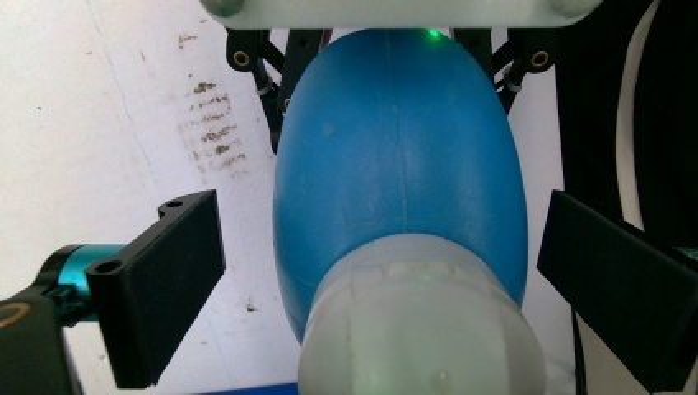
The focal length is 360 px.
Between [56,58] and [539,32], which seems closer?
[539,32]

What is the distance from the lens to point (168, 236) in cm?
9.1

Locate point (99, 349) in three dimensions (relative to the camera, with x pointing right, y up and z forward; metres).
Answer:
(-0.228, -0.139, 0.324)

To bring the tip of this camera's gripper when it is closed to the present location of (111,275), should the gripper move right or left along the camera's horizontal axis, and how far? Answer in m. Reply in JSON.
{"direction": "left", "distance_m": 0.059}

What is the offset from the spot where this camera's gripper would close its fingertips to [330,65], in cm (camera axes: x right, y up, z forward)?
(-1.3, 3.3, -4.5)

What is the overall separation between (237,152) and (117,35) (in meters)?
0.114

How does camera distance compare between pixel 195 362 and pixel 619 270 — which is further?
pixel 195 362

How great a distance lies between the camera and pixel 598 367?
30.1cm

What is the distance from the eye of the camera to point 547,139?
250 mm

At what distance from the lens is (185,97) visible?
25.7cm

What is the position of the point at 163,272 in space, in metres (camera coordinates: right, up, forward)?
(-0.046, -0.019, 0.089)

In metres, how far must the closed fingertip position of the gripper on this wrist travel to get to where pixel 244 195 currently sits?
0.185

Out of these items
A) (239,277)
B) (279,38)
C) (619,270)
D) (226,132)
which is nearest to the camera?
(619,270)

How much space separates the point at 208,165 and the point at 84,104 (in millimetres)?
100

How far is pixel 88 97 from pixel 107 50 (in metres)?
0.039

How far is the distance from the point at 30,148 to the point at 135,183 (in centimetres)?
8.5

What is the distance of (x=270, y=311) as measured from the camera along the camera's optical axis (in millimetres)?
301

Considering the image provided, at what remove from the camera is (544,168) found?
256mm

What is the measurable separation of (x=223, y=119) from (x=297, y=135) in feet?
0.722

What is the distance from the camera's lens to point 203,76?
9.93 inches

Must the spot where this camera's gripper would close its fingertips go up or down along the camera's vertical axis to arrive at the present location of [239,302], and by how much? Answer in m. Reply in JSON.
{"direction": "down", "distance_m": 0.081}

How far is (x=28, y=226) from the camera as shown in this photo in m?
0.293

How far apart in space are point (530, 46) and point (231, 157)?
0.724ft

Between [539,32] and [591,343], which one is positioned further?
[591,343]

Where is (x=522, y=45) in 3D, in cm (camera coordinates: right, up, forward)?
(4.6, 4.1, 9.5)

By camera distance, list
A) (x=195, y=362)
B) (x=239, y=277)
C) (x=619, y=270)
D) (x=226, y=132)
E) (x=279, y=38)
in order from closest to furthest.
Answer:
(x=619, y=270), (x=279, y=38), (x=226, y=132), (x=239, y=277), (x=195, y=362)

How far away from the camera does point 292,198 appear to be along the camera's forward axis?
60 millimetres
